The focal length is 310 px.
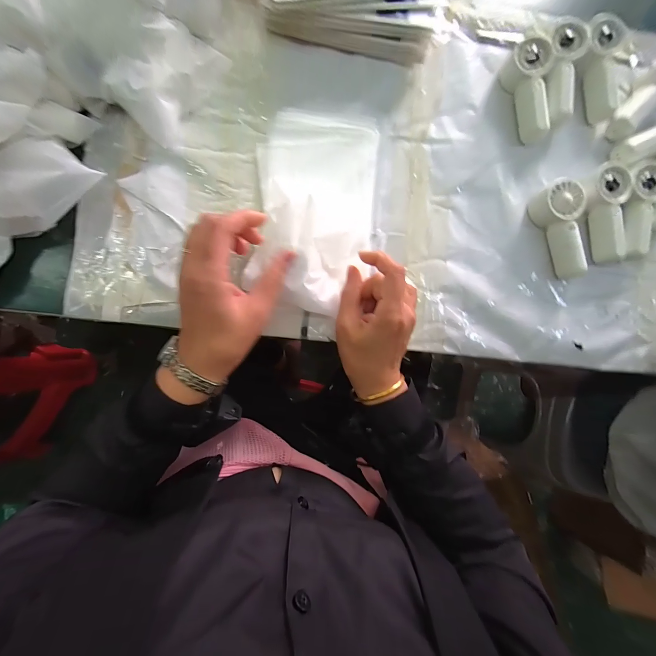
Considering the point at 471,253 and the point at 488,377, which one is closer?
the point at 471,253

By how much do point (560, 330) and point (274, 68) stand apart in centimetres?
46.4

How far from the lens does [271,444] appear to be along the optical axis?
382 millimetres

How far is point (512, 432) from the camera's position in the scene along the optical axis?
111.3cm

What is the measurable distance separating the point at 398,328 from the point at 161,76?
0.361 m

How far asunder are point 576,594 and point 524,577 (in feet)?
4.824

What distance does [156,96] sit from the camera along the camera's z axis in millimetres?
326

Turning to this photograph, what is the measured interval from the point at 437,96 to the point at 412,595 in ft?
1.631

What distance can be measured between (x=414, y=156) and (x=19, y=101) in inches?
16.28

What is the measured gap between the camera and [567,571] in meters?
1.219

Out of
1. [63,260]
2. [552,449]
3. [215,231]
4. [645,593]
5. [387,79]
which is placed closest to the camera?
[215,231]

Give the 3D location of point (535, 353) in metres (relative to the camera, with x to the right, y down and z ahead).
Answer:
(0.252, 0.032, 0.375)

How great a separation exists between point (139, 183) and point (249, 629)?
0.400 metres

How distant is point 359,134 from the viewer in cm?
36.8

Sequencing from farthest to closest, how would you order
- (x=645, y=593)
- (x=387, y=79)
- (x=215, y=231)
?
(x=645, y=593), (x=387, y=79), (x=215, y=231)

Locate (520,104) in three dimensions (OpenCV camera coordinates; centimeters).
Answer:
(23.0, -26.9, 37.0)

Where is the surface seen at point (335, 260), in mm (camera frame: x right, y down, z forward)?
(8, -75, 343)

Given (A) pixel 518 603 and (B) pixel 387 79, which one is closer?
(A) pixel 518 603

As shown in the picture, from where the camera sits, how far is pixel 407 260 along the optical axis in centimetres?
36.8

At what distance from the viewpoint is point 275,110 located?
361 mm

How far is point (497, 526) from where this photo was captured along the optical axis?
1.022ft

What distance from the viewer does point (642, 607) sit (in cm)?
88.2

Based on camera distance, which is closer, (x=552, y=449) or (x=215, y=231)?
(x=215, y=231)
